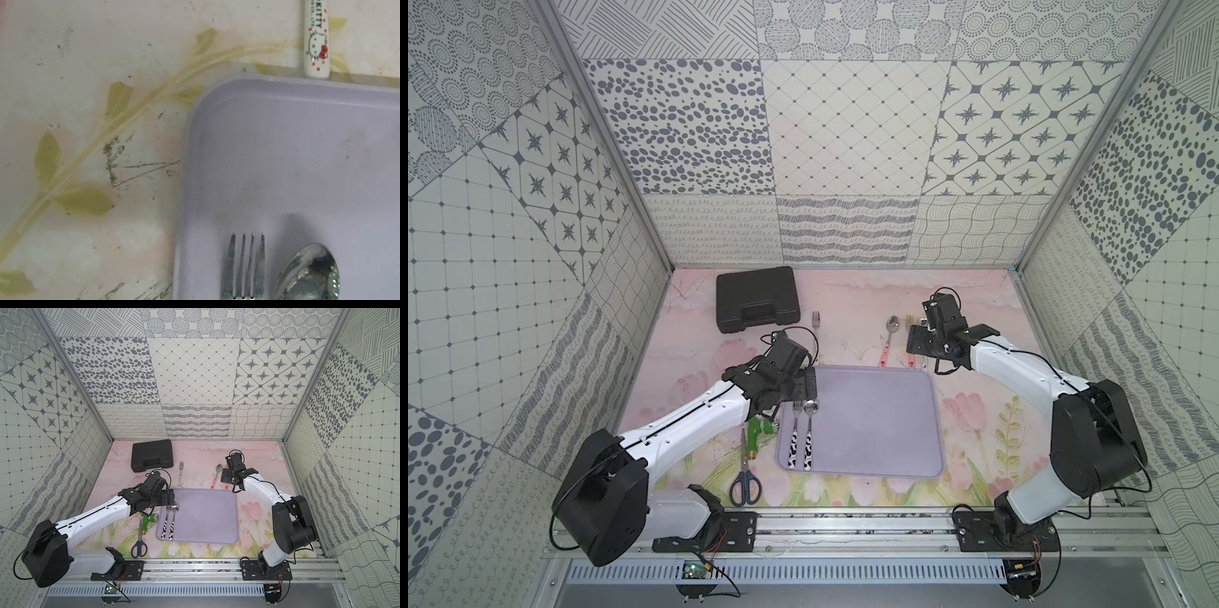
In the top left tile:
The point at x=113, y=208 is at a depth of 0.189 metres.
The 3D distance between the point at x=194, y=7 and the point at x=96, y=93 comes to 0.071 metres.
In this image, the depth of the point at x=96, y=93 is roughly 0.193 metres.
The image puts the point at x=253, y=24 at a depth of 0.195 metres.
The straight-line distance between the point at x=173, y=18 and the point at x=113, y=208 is 0.105 metres.
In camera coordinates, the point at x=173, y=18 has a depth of 0.195 metres.
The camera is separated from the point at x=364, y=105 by 0.187 metres.
